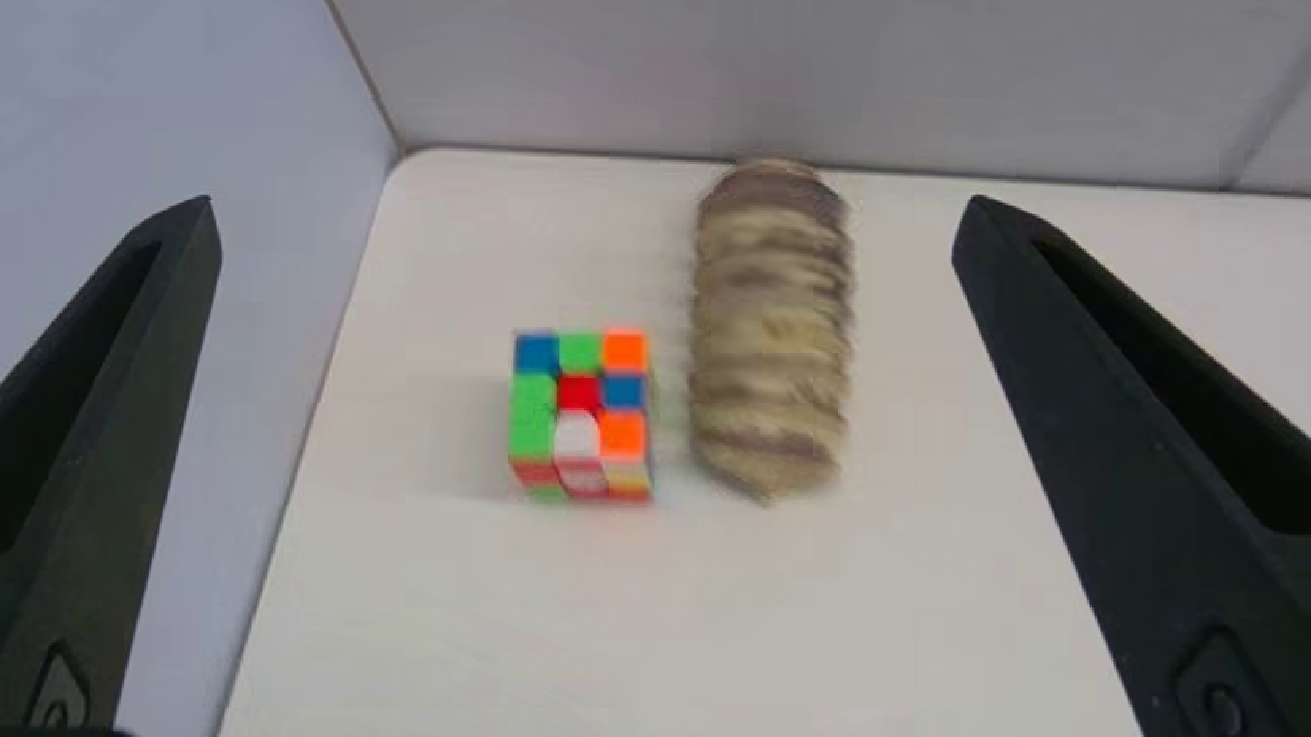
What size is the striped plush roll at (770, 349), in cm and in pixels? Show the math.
Physical size: about 15.7 cm
Edges: (767, 502), (776, 158)
Apparent size = sqrt((776 - 767)^2 + (502 - 158)^2) = 344 px
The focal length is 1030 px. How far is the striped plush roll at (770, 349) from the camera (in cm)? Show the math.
Depth = focal length * physical size / apparent size = 1030 * 15.7 / 344 = 47.0 cm
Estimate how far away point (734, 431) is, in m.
0.420
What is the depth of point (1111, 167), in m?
0.477
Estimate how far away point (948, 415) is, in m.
0.444
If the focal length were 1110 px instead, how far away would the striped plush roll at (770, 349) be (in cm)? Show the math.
Depth = focal length * physical size / apparent size = 1110 * 15.7 / 344 = 50.7 cm
